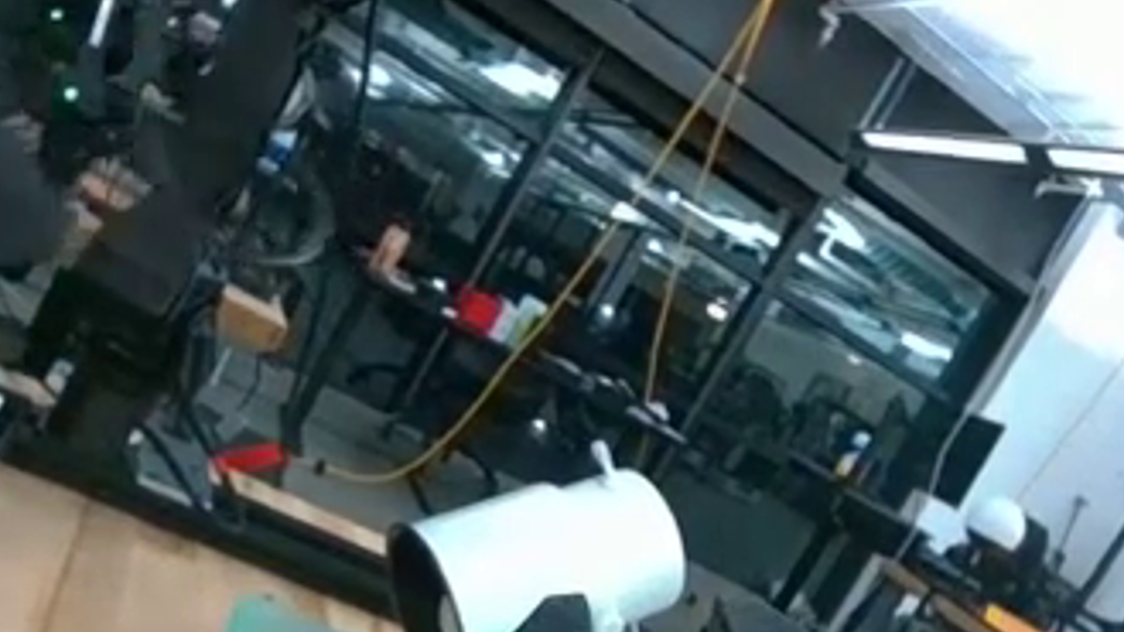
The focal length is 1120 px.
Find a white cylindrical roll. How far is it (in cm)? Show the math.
Location: (541, 568)
Edges: (405, 625), (670, 515)
Size in pixels = sqrt((670 - 405)^2 + (625 - 515)^2) = 287 px
Physical size: about 17.1 cm
Depth = focal length * physical size / size in pixels = 1120 * 17.1 / 287 = 66.7 cm
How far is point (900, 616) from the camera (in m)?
3.72
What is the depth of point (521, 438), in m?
4.33
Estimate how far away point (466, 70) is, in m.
4.17
